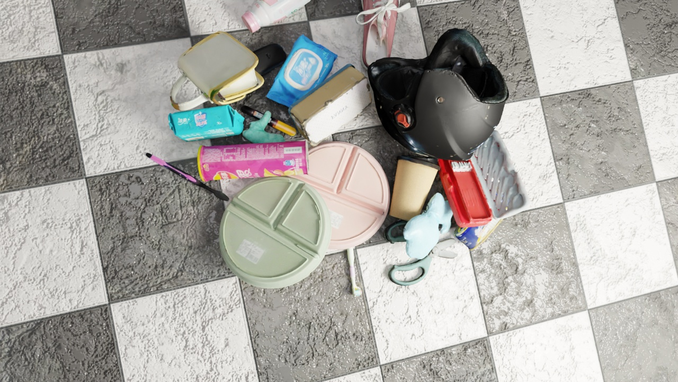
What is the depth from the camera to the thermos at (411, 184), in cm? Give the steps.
Opposite edges: (417, 156), (407, 220)
Actual size across the view ≈ 13.6 cm
Apparent size = sqrt((417 - 407)^2 + (220 - 156)^2) = 65 px
Focal length ≈ 490 px
Distance = focal length * actual size / apparent size = 490 * 13.6 / 65 = 102.5 cm
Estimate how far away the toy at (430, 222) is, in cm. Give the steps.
Opposite edges: (450, 206), (406, 251)
Actual size across the view ≈ 12.9 cm
Apparent size = sqrt((450 - 406)^2 + (251 - 206)^2) = 63 px
Distance = focal length * actual size / apparent size = 490 * 12.9 / 63 = 100.3 cm
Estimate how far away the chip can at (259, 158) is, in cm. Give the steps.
Opposite edges: (197, 164), (307, 157)
Actual size across the view ≈ 21.8 cm
Apparent size = sqrt((307 - 197)^2 + (164 - 157)^2) = 110 px
Distance = focal length * actual size / apparent size = 490 * 21.8 / 110 = 97.1 cm
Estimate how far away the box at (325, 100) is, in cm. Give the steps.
Opposite edges: (299, 131), (367, 78)
Actual size across the view ≈ 17.7 cm
Apparent size = sqrt((367 - 299)^2 + (131 - 78)^2) = 86 px
Distance = focal length * actual size / apparent size = 490 * 17.7 / 86 = 100.8 cm
